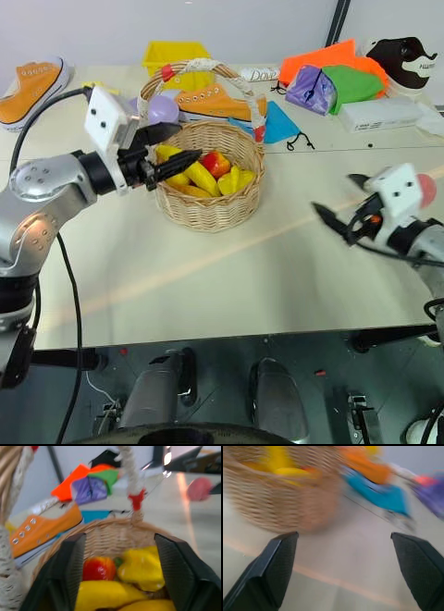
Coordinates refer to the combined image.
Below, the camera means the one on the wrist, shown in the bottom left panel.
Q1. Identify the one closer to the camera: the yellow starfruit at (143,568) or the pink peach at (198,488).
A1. The yellow starfruit.

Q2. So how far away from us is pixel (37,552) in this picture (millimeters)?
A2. 353 mm.

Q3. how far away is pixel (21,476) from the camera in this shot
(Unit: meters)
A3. 0.072 m.

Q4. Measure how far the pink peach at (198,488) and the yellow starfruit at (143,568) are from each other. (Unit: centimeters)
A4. 35.1 cm.

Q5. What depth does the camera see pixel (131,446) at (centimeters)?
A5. 15.9 cm.

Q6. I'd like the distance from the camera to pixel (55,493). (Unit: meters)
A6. 0.622 m.

